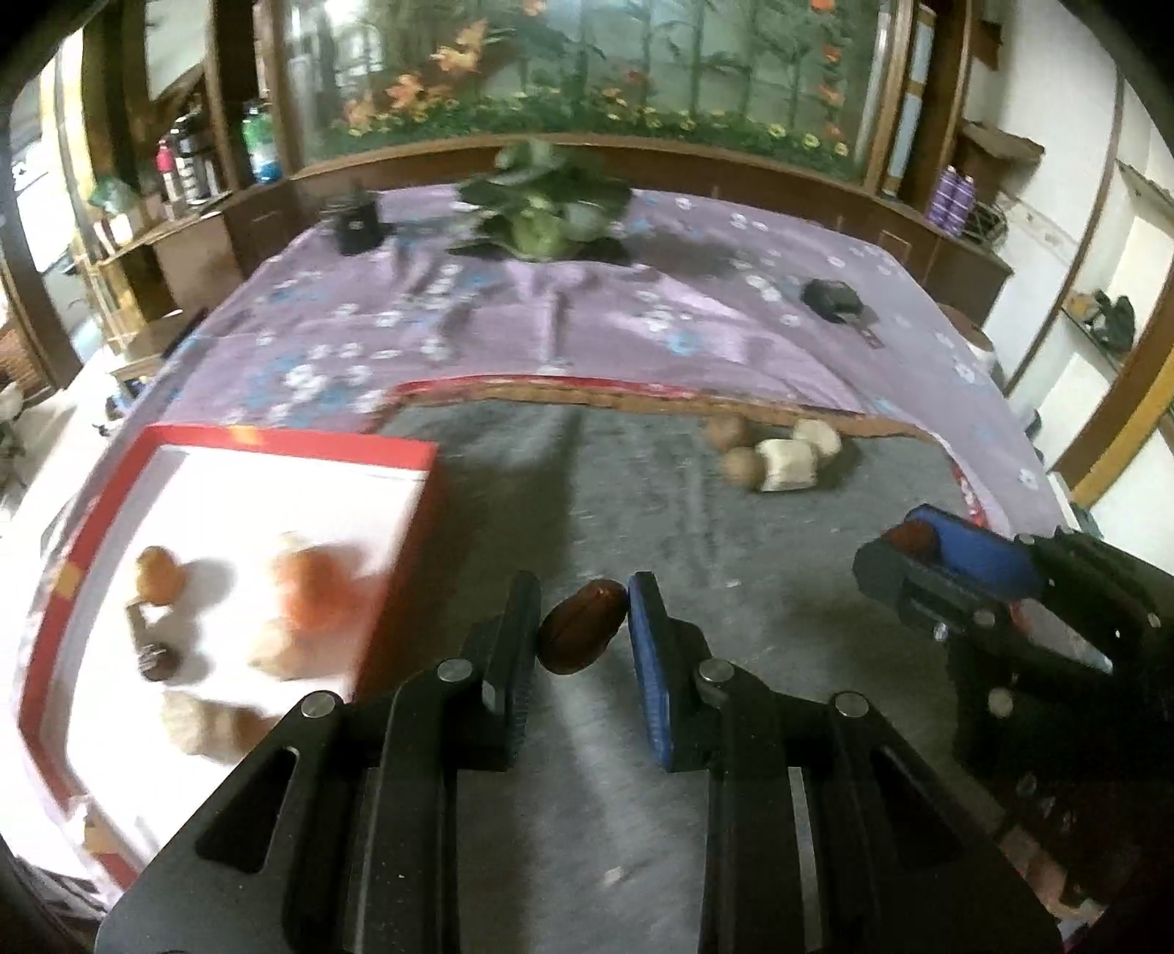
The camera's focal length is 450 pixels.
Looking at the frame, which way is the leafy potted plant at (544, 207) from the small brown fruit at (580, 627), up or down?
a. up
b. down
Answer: a.
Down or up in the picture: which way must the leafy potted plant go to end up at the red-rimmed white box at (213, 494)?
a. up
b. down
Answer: b.
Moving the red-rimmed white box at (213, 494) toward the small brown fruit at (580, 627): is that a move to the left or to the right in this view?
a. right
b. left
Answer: a.
